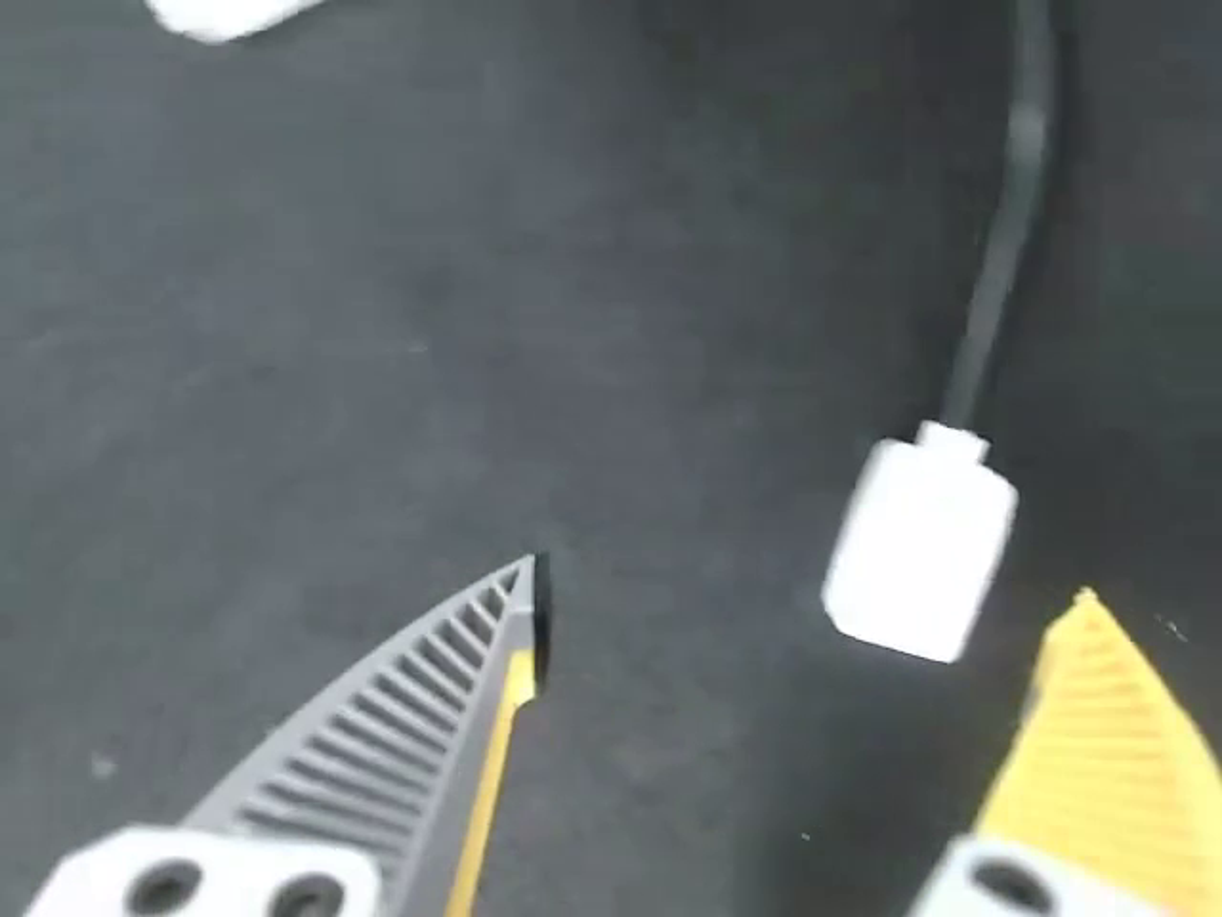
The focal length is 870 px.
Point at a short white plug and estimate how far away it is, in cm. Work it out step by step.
Location: (930, 514)
Opposite edges: (886, 645), (958, 430)
Apparent size = √((958 - 886)² + (645 - 430)²) = 227 px
Actual size ≈ 5.5 cm
Distance from the camera = focal length × actual size / apparent size = 870 × 5.5 / 227 = 21.1 cm
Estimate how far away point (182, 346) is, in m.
0.23
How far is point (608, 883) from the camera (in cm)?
27.1
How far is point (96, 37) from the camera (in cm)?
20.6
